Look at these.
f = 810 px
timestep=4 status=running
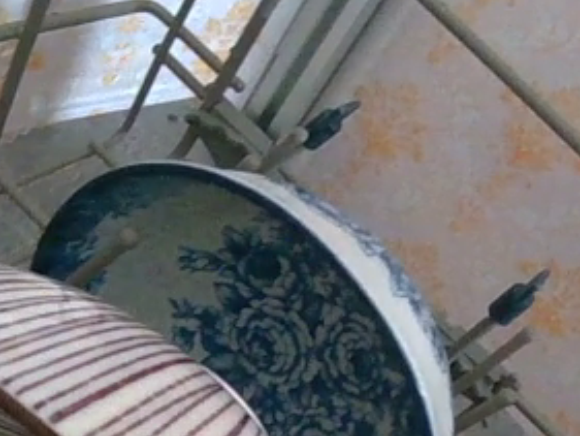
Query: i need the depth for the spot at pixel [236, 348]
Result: about 216 mm
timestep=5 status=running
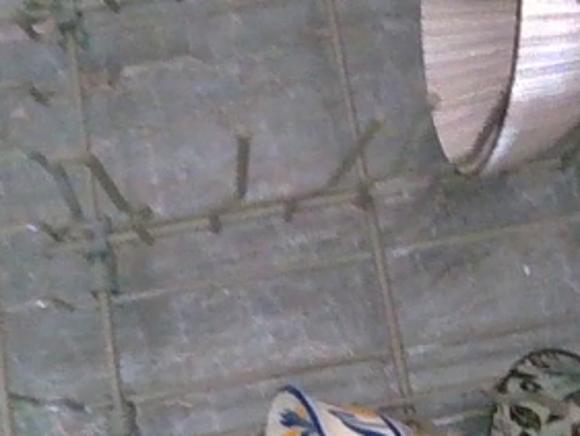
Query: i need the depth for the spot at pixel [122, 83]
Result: about 387 mm
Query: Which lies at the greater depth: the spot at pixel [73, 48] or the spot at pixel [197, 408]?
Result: the spot at pixel [73, 48]
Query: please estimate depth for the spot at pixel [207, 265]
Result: about 356 mm
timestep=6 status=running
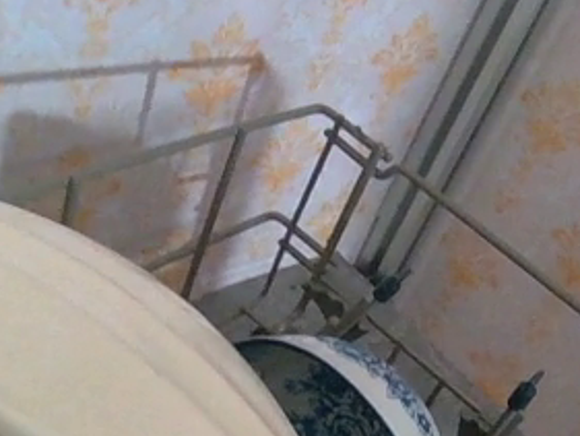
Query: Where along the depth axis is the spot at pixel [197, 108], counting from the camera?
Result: about 415 mm
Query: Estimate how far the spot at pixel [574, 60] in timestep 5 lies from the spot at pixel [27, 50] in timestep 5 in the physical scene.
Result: about 260 mm
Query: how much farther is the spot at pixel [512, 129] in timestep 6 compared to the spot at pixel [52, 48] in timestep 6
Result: about 208 mm
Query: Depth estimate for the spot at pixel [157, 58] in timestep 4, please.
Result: about 307 mm
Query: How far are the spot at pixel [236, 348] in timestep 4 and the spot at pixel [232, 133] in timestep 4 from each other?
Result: about 101 mm
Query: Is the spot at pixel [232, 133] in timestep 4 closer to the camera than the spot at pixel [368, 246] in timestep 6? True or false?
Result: true
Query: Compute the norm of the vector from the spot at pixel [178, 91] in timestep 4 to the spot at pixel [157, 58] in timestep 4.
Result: about 134 mm
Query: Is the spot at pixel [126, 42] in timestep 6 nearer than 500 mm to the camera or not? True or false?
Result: true
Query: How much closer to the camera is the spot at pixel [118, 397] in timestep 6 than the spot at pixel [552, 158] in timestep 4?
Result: 364 mm
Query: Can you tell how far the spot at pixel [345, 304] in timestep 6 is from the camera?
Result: about 416 mm
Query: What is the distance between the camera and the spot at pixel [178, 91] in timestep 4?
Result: about 441 mm
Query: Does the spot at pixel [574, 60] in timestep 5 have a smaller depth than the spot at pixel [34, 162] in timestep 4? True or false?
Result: true
